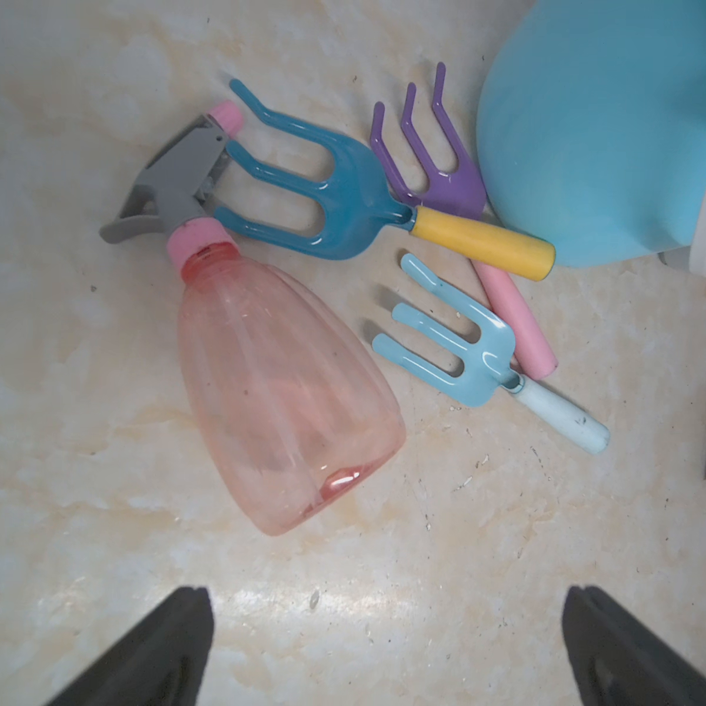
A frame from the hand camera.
If this photo were flipped horizontally, would the light-blue fork seen at <464, 355> appear on the right or left side of the gripper?

left

Packing a shelf left to right in the order shown in the photo, does the purple rake go in after or before the pink spray bottle seen at <279, 392>?

after

If a sheet were pulled sideways across the picture so it covered the light-blue fork seen at <464, 355> before the pink spray bottle seen at <279, 392>, which side would it come from, left or right?

right

If the purple rake gets picked up only if it is not closer to the camera than the pink spray bottle seen at <279, 392>, does the purple rake get picked up?

yes

If the left side of the image is trimmed away right up to the gripper, is the purple rake removed?

no

After turning the picture upside down, would the pink spray bottle seen at <279, 392> end up nearer the top edge than the teal fork seen at <335, 201>?

yes

